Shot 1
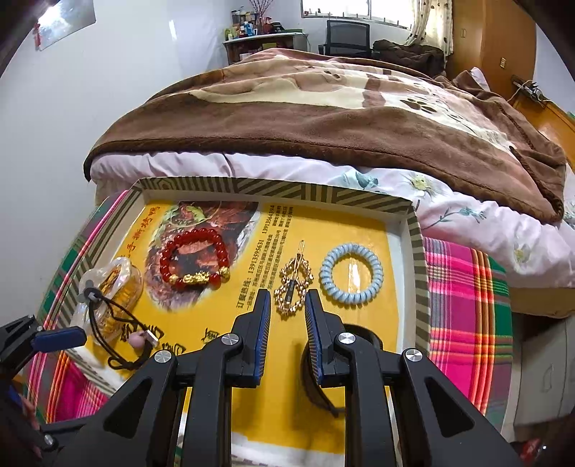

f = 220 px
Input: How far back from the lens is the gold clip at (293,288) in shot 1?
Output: 7 inches
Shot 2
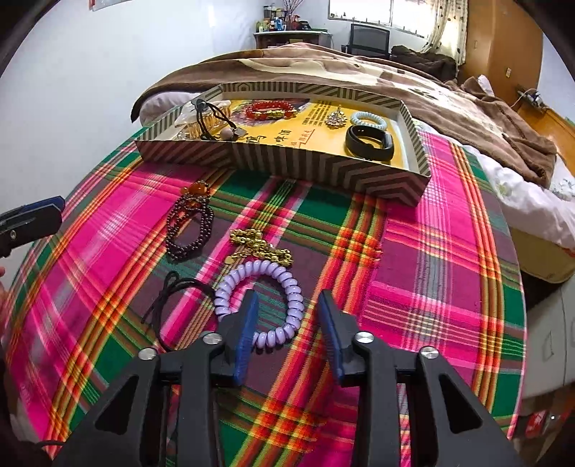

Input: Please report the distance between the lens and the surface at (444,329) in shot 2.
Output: 4 inches
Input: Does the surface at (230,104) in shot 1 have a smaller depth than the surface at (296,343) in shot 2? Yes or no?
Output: no
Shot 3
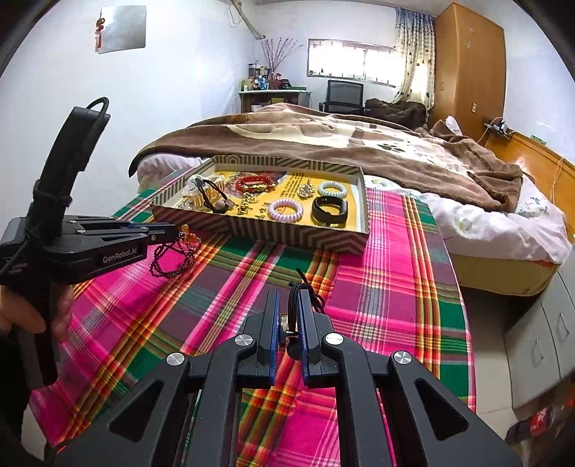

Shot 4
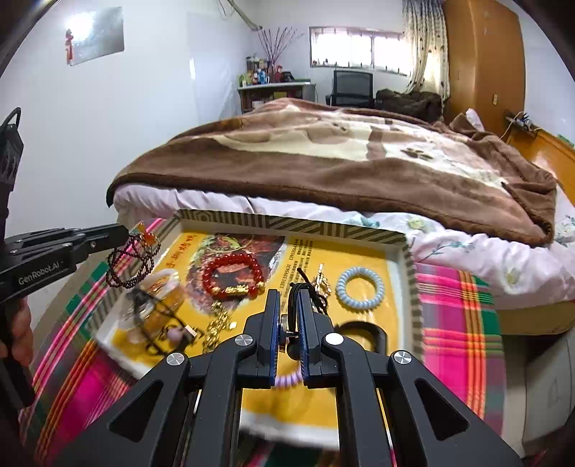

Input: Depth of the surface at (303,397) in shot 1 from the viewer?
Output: 5 inches
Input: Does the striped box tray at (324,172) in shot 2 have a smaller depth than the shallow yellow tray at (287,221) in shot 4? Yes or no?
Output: yes
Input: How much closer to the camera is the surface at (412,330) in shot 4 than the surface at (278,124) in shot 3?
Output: 29 inches
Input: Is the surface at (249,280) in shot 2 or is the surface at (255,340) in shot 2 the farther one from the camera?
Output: the surface at (249,280) in shot 2
